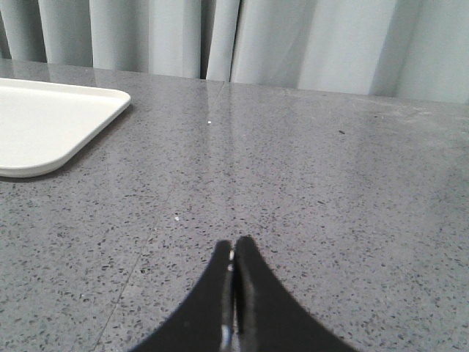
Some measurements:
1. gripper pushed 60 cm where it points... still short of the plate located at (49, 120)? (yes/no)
No
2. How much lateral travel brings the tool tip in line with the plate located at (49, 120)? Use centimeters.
Left: 20.3 cm
